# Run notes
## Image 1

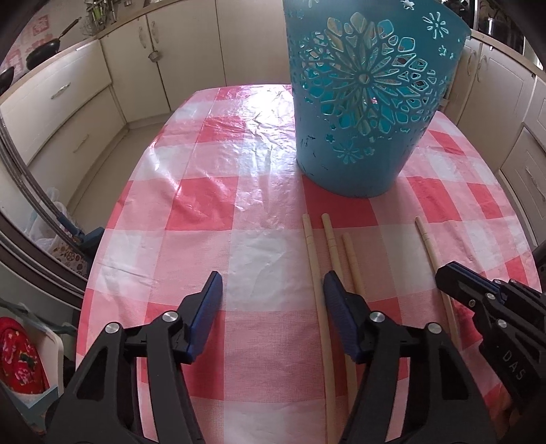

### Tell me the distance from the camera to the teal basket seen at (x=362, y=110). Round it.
Roughly 10 cm.

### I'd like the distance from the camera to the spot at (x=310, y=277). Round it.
Roughly 13 cm.

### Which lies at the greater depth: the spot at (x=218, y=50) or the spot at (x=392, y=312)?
The spot at (x=218, y=50).

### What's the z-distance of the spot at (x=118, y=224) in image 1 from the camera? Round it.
Roughly 15 cm.

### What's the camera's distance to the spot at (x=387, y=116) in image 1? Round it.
Roughly 10 cm.

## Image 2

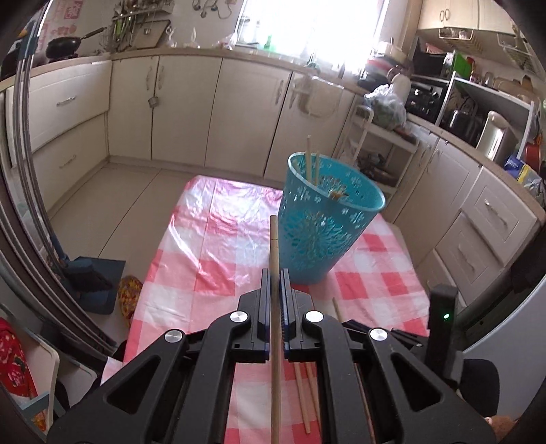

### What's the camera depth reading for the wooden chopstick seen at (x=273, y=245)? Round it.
Roughly 15 cm.

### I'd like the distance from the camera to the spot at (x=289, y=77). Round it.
Roughly 90 cm.

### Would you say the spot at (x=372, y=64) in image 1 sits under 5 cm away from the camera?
No.

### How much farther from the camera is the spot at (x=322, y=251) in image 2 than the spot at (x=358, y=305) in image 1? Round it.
17 cm.

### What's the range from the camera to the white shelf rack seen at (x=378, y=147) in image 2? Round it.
Roughly 111 cm.

